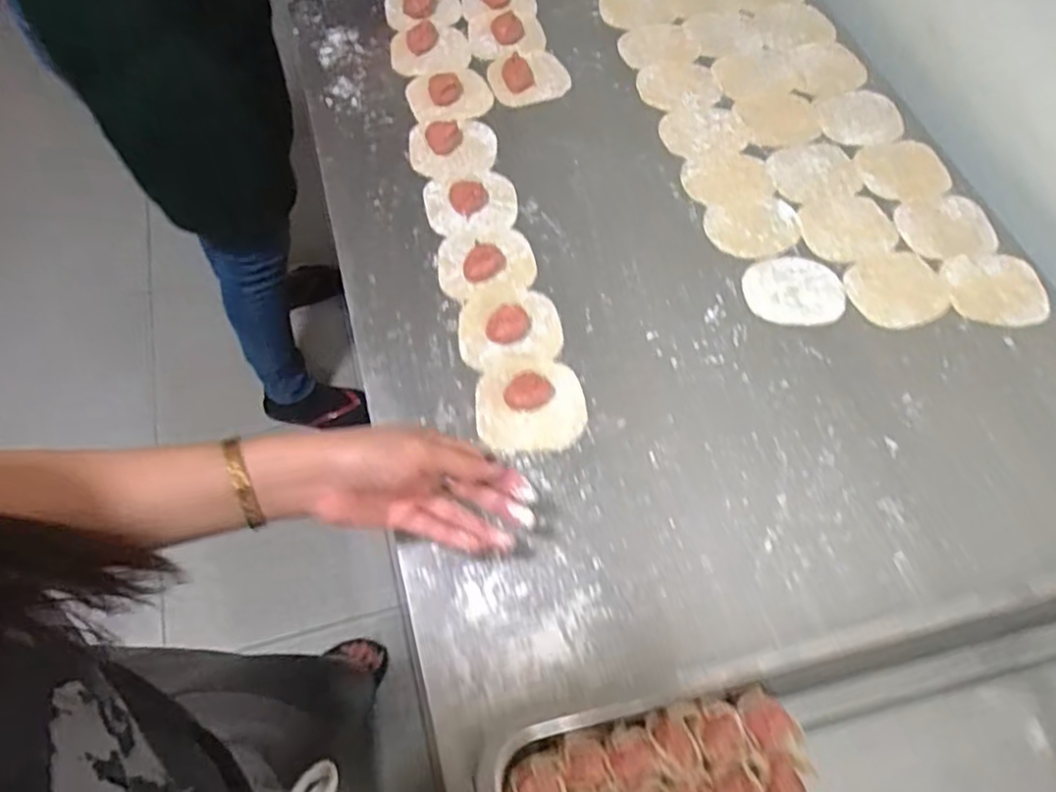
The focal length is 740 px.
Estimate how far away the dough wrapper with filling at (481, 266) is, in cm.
65.4
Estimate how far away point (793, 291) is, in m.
0.65
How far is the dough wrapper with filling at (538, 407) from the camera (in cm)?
58.2
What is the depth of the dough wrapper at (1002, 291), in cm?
64.7
